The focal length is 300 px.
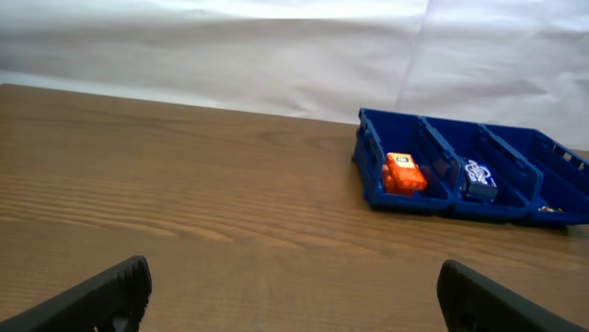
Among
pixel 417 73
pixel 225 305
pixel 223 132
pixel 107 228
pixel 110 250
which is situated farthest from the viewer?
pixel 417 73

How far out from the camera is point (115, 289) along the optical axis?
83 mm

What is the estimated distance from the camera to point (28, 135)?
17.50 inches

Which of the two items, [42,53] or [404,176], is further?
[42,53]

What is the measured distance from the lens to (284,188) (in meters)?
0.41

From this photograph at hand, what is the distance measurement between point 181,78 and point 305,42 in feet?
0.83

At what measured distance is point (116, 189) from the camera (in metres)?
0.36

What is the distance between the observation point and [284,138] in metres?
0.53

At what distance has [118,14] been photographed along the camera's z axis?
536mm

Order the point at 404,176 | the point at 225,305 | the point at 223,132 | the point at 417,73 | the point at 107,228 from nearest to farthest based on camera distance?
the point at 225,305 < the point at 107,228 < the point at 404,176 < the point at 223,132 < the point at 417,73

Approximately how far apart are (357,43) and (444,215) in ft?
1.10

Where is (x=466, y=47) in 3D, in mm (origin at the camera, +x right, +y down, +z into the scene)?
(328, -219, 544)

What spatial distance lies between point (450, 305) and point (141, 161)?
1.392ft

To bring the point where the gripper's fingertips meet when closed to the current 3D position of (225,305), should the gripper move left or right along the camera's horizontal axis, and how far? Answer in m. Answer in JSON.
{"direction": "left", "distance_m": 0.053}

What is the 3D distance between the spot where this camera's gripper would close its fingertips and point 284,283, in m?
0.20

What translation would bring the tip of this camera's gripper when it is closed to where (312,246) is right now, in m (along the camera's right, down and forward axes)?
(0.026, 0.051, 0.227)

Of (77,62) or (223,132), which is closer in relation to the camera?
(223,132)

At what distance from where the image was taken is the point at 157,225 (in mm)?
323

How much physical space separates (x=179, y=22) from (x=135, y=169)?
297mm

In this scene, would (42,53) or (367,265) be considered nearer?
(367,265)

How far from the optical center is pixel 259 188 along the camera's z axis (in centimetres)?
40.2

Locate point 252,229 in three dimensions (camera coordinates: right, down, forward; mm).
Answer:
(-40, 70, 336)

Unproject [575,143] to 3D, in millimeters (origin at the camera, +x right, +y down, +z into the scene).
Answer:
(627, -51, 644)

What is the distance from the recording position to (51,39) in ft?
1.84

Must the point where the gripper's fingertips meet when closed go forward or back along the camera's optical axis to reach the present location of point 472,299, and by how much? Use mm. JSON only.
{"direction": "back", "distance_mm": 23}

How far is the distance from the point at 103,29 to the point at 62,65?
4.81 inches

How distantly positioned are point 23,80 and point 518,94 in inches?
39.38
